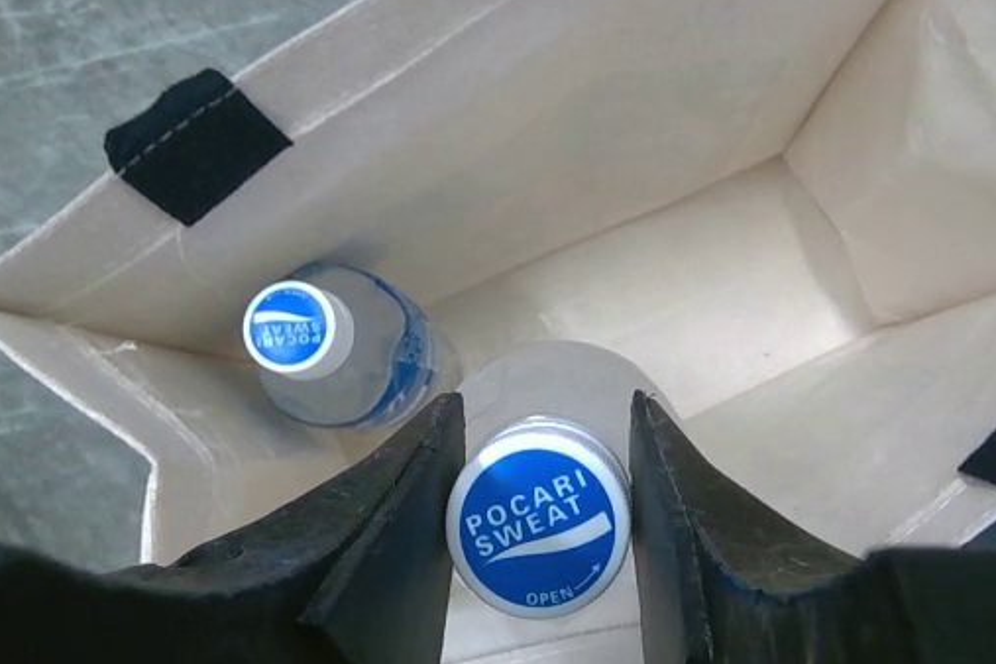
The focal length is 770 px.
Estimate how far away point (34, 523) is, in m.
0.430
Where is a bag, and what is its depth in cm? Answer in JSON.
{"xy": [835, 156], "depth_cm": 38.4}
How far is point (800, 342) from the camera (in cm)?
44.9
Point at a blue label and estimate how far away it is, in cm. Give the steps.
Pixel: (539, 517)
Opposite edges: (538, 450), (538, 608)
Size in the image = 608 − 450 = 158 px
True size ≈ 2.5 cm
Depth = focal length × true size ÷ size in the image = 770 × 2.5 ÷ 158 = 12.2 cm
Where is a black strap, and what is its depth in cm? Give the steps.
Pixel: (185, 154)
Opposite edges: (138, 189), (246, 98)
Size in the image = √((246 − 138)² + (189 − 98)²) = 141 px
True size ≈ 3.7 cm
Depth = focal length × true size ÷ size in the image = 770 × 3.7 ÷ 141 = 20.2 cm
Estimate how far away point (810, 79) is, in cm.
35.1
